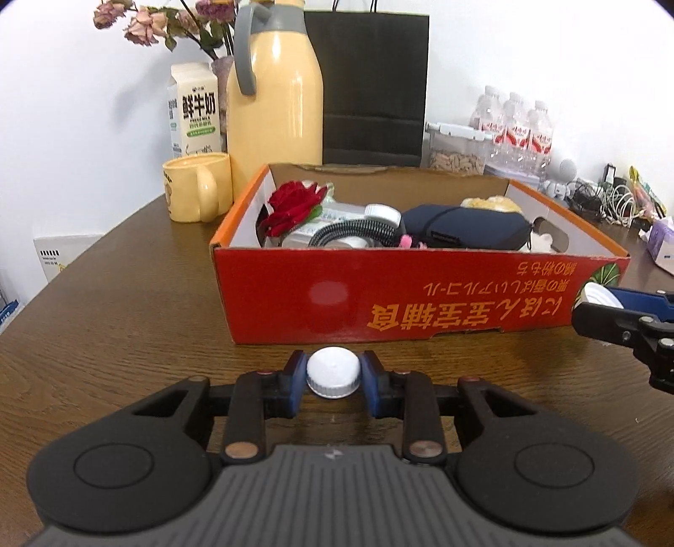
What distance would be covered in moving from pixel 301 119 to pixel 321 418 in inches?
14.23

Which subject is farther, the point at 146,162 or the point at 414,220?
the point at 146,162

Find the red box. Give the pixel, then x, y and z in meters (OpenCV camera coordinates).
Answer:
(400, 290), at (0.037, 0.005, 0.176)

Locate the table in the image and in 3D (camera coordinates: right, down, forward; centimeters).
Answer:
(126, 294), at (-18.8, 1.2, 23.9)

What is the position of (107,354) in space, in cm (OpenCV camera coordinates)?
(-16.2, 5.2, 17.7)

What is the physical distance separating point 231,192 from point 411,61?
14.12 inches

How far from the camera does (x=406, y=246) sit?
232mm

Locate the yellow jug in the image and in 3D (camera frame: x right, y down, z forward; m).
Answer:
(276,105), at (-0.074, -0.222, 0.348)

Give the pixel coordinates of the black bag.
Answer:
[373, 92]

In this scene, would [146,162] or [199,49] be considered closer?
[199,49]

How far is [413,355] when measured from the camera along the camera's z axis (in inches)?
7.58

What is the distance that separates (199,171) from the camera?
1.093ft

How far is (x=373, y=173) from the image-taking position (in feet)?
1.176

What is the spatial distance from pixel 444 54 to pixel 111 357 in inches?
27.91

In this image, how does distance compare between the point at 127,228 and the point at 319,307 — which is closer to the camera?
the point at 319,307

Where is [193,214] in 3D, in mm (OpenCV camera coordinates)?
(-182, -86, 370)

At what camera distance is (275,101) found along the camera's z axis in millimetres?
345

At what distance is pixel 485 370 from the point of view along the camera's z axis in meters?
0.180

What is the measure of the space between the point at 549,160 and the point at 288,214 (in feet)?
2.053

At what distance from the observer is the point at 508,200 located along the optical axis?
316mm

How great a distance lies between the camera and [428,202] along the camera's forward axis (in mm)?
383
